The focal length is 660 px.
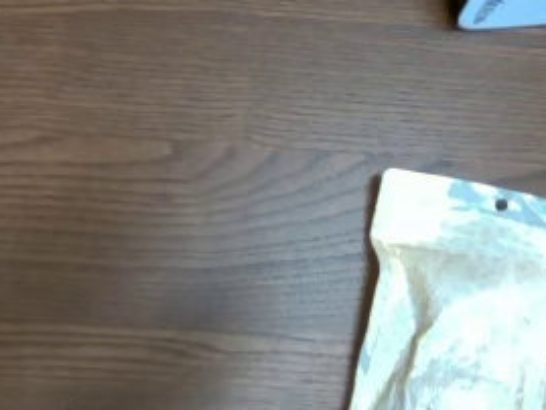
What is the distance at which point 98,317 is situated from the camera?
0.416 meters

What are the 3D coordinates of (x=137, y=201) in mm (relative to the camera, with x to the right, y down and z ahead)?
(-88, -2, 427)

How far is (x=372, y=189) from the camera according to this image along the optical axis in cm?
44.4

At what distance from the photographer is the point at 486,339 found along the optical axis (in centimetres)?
41.1

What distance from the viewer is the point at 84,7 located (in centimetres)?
44.0

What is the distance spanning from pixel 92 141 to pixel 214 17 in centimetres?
11.5

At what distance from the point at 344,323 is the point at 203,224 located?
0.113 meters

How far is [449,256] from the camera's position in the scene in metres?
0.425

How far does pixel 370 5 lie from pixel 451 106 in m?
0.088

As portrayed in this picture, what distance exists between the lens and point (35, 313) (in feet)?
1.352

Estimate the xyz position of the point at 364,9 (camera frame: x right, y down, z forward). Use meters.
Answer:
(0.061, -0.131, 0.459)

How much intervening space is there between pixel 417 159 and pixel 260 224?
4.49 inches

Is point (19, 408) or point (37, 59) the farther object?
point (37, 59)

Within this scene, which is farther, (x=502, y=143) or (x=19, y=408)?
(x=502, y=143)

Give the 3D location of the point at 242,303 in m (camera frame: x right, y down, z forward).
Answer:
(-0.020, 0.064, 0.426)

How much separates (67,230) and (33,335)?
71mm

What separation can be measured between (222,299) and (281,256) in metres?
0.047

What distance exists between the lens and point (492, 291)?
415 mm

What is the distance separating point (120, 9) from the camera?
0.442 m

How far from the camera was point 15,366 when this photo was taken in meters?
0.407

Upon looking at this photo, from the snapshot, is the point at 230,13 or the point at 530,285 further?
the point at 230,13
